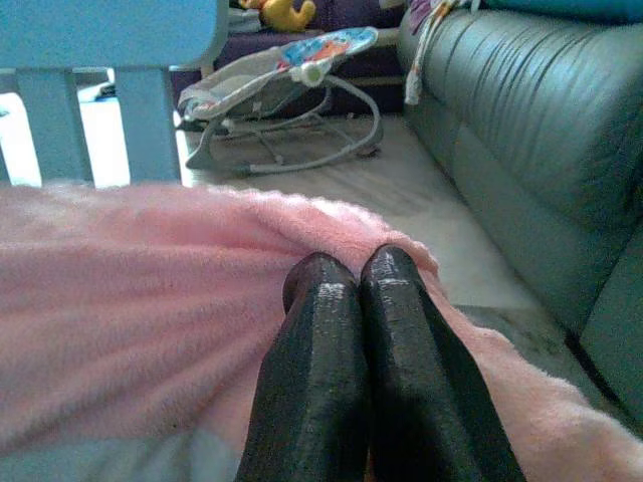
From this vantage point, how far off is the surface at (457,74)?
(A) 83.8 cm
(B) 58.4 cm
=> (A) 83.8 cm
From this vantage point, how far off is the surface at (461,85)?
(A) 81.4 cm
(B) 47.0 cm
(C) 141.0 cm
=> (A) 81.4 cm
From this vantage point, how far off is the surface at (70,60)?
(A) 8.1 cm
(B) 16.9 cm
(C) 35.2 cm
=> (C) 35.2 cm
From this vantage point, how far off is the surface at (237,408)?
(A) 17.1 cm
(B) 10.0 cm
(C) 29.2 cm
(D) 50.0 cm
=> (B) 10.0 cm
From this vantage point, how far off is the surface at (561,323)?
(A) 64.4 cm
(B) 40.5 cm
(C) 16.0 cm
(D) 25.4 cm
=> (A) 64.4 cm
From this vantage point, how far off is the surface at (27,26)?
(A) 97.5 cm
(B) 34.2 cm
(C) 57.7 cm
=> (B) 34.2 cm
